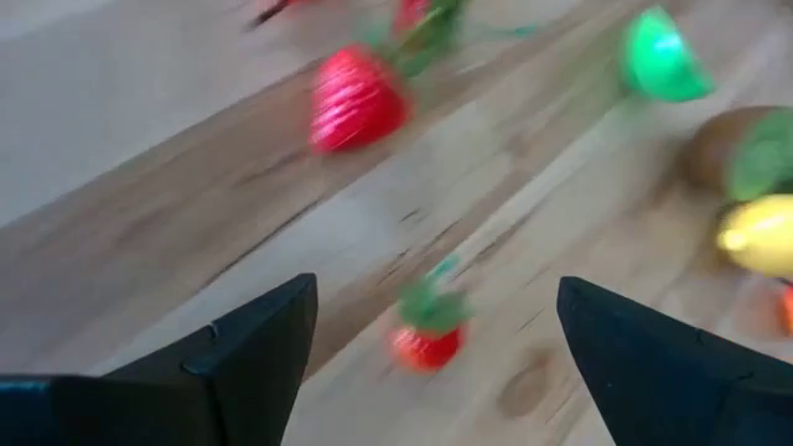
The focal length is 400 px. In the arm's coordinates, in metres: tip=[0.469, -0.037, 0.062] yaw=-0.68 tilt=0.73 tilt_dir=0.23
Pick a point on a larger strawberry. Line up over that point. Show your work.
Larger strawberry: pixel (358, 102)
Where the gripper would land: (375, 299)
Gap right in the image ≈ -0.019 m
Gap up in the image ≈ 0.060 m
Image right, in the arm's axes = (cos(yaw), sin(yaw)) = (cos(-0.68), sin(-0.68)) = (0.778, -0.629)
Image up, in the arm's axes = (-sin(yaw), cos(yaw)) = (0.629, 0.778)
Move = gap right × image right + gap up × image up = -0.019 × (0.778, -0.629) + 0.060 × (0.629, 0.778) = (0.023, 0.059) m
Goal = tip + move = (0.469, -0.037) + (0.023, 0.059) = (0.492, 0.022) m
Distance to move = √(0.023² + 0.059²) = 0.063 m
Lined up before the move (within 0.02 m)? 0.063 ≥ 0.02, so no
